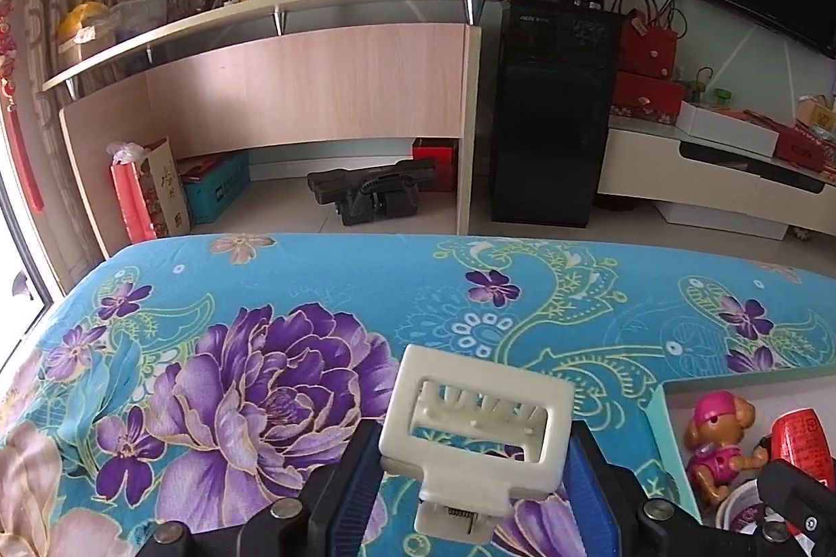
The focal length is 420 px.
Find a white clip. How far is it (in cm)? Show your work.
Pixel: (450, 393)
Edges: (383, 431), (562, 472)
Span in pixels = sqrt((562 - 383)^2 + (472 - 431)^2) = 184 px
Real span: about 4.8 cm
Distance = focal length * real span / span in pixels = 420 * 4.8 / 184 = 11.0 cm
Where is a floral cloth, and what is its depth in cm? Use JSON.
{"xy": [201, 372], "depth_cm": 26.0}
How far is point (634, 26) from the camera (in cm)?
105.9
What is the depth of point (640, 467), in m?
0.230
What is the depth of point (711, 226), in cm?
138.4
